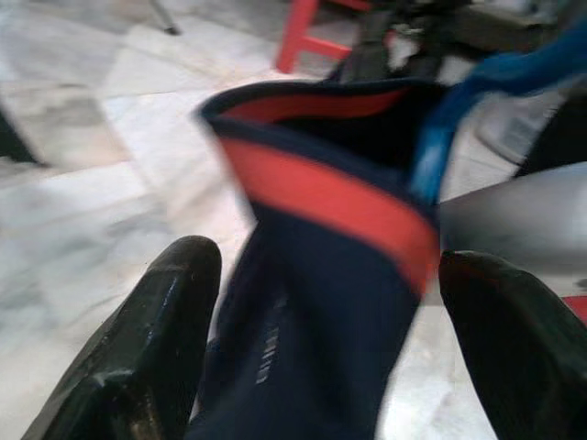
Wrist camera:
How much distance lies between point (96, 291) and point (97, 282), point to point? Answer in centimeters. 1.8
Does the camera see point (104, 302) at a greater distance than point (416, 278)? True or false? true
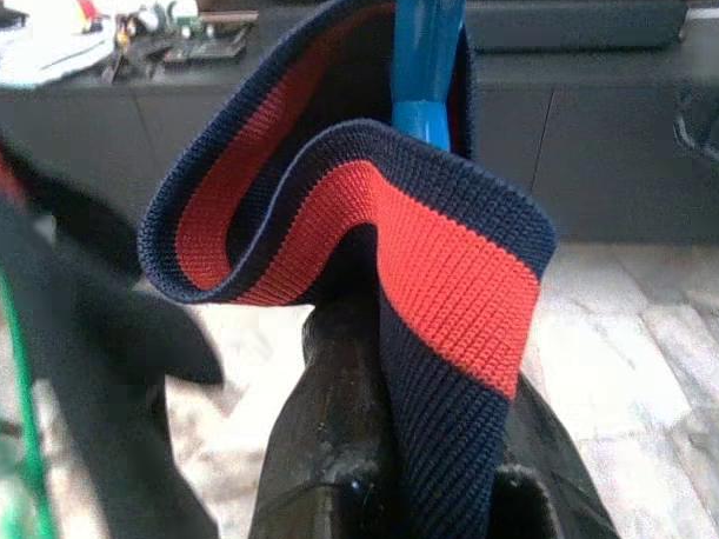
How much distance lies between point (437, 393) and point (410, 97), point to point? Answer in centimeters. 4.3
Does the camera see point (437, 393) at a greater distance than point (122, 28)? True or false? false
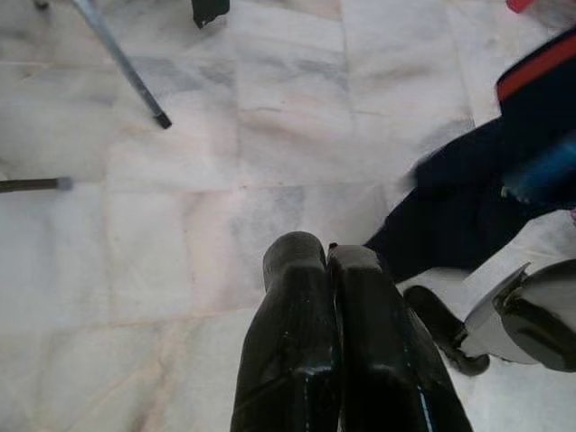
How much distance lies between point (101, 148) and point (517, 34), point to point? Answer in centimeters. 119.7
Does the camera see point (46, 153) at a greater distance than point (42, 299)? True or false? true
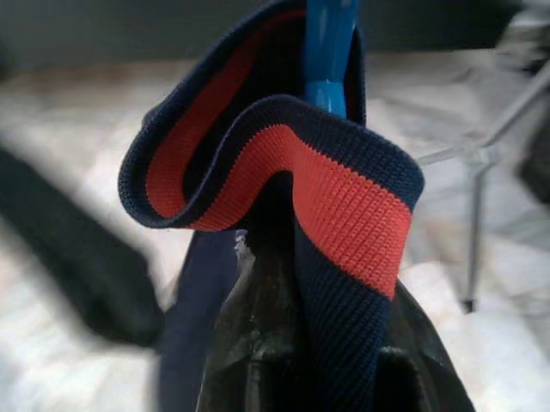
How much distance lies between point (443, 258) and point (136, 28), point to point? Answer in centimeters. 98.4
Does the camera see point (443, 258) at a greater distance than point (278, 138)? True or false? true
